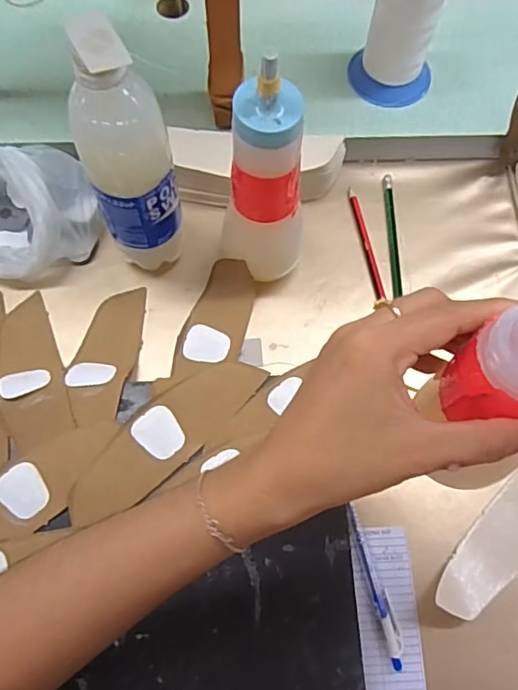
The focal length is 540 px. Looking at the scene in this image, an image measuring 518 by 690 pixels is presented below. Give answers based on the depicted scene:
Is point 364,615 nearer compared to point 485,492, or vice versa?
point 364,615

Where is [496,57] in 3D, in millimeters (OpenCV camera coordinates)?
(247, -293, 586)

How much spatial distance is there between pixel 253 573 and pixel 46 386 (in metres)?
0.219

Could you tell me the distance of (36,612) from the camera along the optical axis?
24.3cm

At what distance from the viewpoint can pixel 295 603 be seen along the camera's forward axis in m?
0.377

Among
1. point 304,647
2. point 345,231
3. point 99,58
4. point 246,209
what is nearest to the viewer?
point 99,58

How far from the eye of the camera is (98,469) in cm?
40.8

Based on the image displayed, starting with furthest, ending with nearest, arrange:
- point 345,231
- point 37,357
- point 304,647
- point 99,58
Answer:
point 345,231, point 37,357, point 304,647, point 99,58

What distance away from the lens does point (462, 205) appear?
544 millimetres

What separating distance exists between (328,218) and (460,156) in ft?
0.493

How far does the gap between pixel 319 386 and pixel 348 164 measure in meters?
0.376

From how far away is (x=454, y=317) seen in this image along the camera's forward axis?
0.772ft

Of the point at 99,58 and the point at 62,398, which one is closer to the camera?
the point at 99,58

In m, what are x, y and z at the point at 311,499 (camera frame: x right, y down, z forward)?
(0.023, 0.069, 0.232)

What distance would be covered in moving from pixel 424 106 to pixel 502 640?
19.08 inches

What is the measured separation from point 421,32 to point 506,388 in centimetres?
40.5

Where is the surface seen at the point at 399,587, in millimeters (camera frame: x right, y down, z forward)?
(110, 189, 400)

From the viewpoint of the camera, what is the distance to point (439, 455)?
224mm

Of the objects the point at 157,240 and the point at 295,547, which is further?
the point at 157,240

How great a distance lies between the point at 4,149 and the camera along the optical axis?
1.578 ft

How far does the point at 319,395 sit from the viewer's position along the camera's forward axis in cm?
23.7

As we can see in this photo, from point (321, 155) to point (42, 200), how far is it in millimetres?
246

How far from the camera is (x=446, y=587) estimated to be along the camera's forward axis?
385 mm
